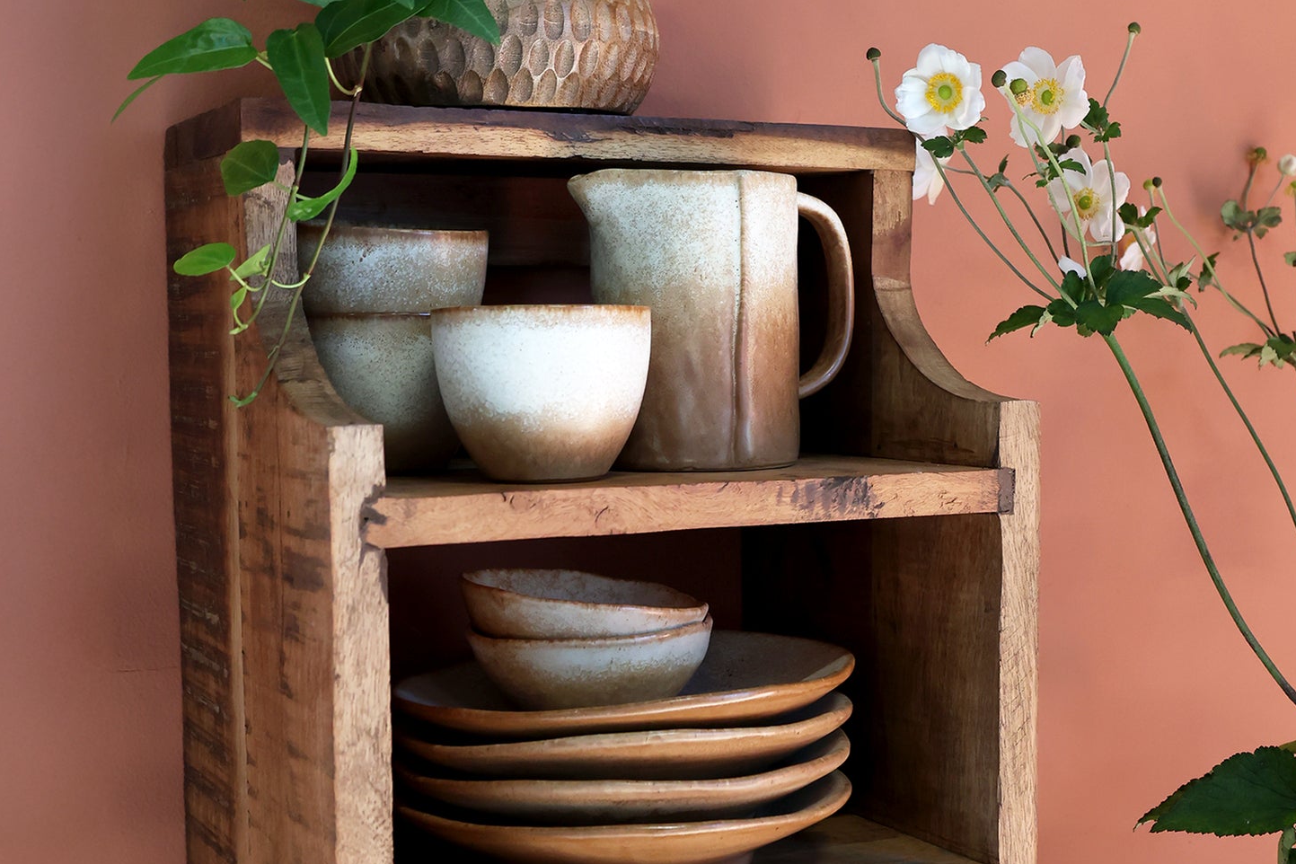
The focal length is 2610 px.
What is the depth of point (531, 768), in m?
1.127
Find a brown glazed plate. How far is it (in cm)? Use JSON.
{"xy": [703, 698], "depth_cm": 110.9}
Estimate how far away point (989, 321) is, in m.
1.478
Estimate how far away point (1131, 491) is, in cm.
153.0
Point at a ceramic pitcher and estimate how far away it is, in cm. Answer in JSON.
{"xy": [716, 308], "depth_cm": 116.6}
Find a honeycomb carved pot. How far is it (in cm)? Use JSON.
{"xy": [531, 44], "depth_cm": 114.3}
